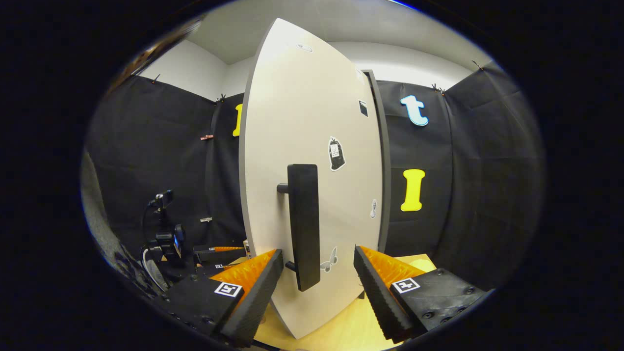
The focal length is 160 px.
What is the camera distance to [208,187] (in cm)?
101.6

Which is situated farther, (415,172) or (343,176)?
(415,172)

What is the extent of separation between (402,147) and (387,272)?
3.247 ft

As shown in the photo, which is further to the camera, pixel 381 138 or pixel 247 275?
pixel 381 138

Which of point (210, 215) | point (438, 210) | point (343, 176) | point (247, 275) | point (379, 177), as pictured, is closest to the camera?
point (247, 275)

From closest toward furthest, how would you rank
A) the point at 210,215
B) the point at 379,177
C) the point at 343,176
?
the point at 343,176
the point at 379,177
the point at 210,215

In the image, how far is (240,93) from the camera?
3.524 ft

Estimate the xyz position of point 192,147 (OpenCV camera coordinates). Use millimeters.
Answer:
(-893, -248, 913)

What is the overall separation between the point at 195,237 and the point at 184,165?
1.985ft

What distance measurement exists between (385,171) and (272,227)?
1.117 feet

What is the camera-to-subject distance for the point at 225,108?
3.491 feet

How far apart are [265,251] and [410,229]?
1.076m

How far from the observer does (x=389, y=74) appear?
0.918 metres

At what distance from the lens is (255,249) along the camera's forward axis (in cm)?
11.9

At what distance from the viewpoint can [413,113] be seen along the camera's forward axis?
834mm

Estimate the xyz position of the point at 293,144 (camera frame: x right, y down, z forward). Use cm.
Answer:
(-1.9, -3.6, 15.8)

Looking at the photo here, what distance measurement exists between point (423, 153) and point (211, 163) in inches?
59.20

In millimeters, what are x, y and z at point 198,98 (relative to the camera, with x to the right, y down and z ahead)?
(-961, -748, 918)

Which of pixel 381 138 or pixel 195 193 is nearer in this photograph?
pixel 381 138

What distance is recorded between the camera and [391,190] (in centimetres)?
90.6

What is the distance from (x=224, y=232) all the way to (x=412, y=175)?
1434 mm

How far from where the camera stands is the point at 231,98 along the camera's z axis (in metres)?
1.067

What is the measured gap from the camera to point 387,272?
8.4 cm
